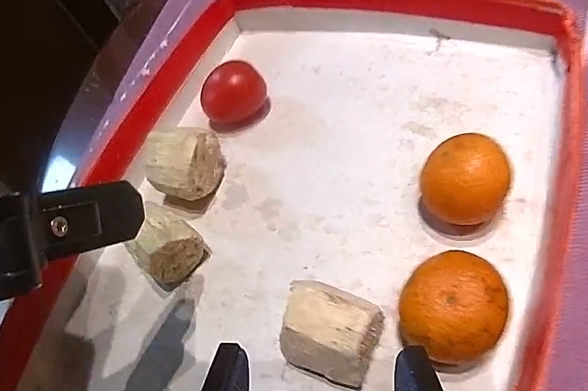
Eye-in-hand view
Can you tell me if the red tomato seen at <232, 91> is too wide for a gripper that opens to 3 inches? No.
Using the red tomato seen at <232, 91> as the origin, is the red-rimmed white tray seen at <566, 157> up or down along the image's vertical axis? Down.
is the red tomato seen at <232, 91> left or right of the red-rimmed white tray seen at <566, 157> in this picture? Left.
